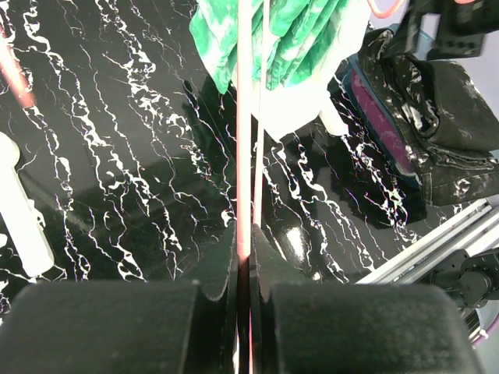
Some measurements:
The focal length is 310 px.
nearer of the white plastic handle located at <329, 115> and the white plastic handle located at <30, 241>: the white plastic handle located at <30, 241>
